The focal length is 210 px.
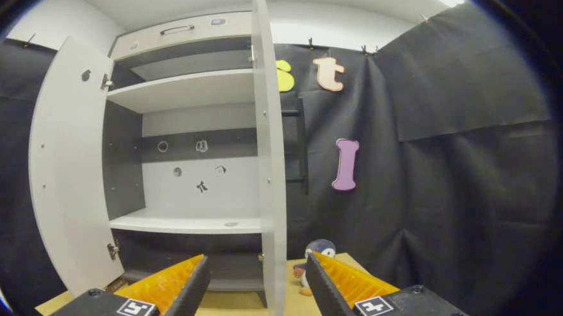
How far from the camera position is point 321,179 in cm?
102.3

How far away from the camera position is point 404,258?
94.7 centimetres

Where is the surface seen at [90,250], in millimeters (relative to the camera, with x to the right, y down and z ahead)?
(-497, 269, 306)

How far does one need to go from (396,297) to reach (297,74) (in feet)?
3.839

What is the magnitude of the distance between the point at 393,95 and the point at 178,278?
1306 mm

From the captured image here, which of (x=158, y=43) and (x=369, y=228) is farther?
(x=369, y=228)

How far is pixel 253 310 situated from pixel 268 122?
1.980ft

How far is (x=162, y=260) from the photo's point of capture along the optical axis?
0.581m

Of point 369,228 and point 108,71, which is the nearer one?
point 108,71

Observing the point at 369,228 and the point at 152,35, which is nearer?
the point at 152,35

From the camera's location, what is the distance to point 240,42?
0.525 m

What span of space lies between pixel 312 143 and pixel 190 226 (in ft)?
2.419

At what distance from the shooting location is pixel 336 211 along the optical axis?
3.374ft

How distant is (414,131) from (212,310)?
1.260 meters

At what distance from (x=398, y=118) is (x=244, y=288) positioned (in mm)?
1182

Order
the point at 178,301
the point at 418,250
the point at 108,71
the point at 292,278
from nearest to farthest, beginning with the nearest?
the point at 178,301, the point at 108,71, the point at 292,278, the point at 418,250

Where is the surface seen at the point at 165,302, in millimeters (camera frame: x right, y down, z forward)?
(-55, 81, 64)

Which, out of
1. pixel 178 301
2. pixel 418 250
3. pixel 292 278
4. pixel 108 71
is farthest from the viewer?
pixel 418 250

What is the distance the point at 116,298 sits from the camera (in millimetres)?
48

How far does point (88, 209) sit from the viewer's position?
343 mm

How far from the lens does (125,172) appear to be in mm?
564

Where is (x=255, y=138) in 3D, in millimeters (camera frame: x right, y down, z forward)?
(-97, -84, 762)

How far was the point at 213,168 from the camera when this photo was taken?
74.3 cm
